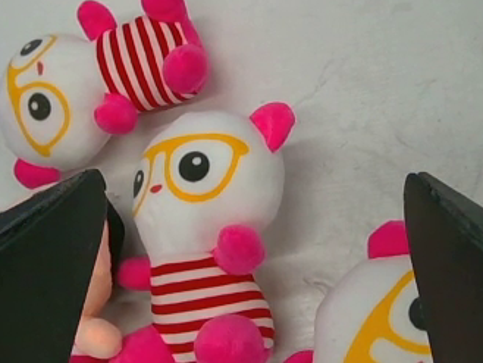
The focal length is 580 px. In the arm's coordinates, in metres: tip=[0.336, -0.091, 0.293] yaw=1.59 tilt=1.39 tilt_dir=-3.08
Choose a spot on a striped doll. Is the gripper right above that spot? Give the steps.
Striped doll: pixel (75, 91)
Going straight down, the gripper lands at: (354, 314)
Gap right in the image ≈ -0.208 m
Gap up in the image ≈ 0.174 m
Image right, in the arm's axes = (cos(yaw), sin(yaw)) = (cos(1.59), sin(1.59)) = (-0.019, 1.000)
Image up, in the arm's axes = (-sin(yaw), cos(yaw)) = (-1.000, -0.019)
Move = gap right × image right + gap up × image up = -0.208 × (-0.019, 1.000) + 0.174 × (-1.000, -0.019) = (-0.170, -0.211) m
New position = tip + move = (0.336, -0.091) + (-0.170, -0.211) = (0.166, -0.302) m
Length of the move = √((-0.170)² + (-0.211)²) = 0.271 m
Lined up (within 0.02 m)? 0.271 ≥ 0.02, so no
